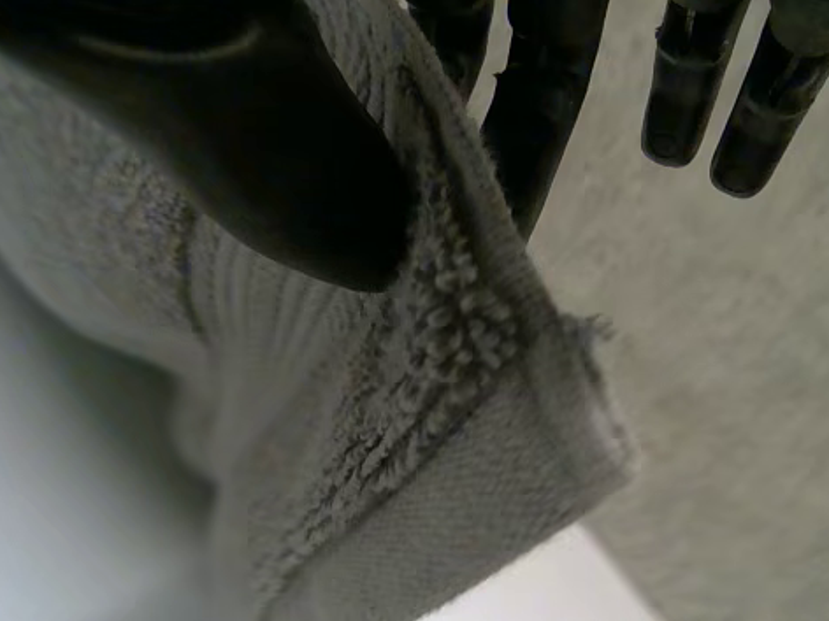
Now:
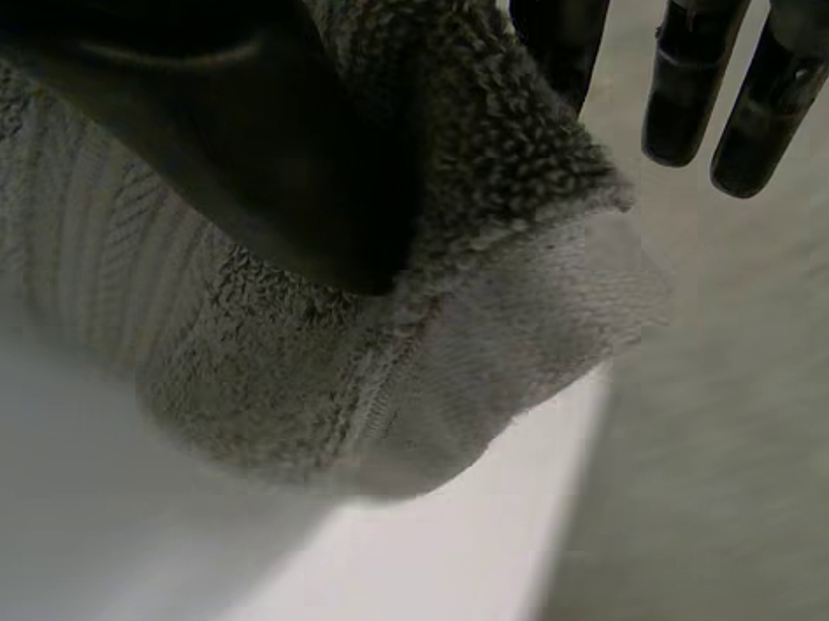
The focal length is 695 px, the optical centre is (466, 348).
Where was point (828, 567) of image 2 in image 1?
out of view
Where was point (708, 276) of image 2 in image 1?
[798, 594]
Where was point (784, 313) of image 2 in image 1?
out of view
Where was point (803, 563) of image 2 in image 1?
out of view
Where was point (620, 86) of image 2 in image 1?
[675, 435]
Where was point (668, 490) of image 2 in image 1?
out of view
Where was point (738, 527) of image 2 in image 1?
out of view
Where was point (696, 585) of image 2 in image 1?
out of view
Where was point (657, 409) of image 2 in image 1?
out of view
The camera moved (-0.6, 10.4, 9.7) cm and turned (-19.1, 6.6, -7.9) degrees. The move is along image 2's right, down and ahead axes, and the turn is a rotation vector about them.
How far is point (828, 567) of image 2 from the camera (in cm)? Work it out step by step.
Match in image 1: out of view, so can't triangulate
Depth ~ 70.8 cm
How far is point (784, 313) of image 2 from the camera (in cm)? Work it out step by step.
Match in image 1: out of view, so can't triangulate
Depth ~ 62.6 cm
